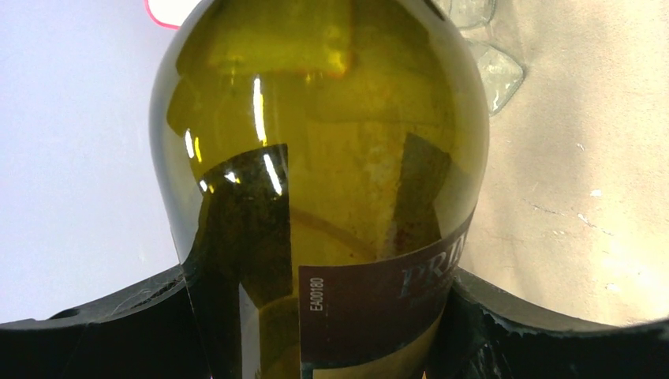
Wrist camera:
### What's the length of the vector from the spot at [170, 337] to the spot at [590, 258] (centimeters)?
approx. 29.6 cm

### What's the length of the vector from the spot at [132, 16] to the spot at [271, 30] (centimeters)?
approx. 60.8 cm

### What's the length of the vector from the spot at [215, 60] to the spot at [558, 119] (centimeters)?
approx. 28.8 cm

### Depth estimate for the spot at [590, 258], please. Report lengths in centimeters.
approx. 26.1 cm

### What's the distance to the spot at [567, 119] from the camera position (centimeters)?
approx. 26.3 cm

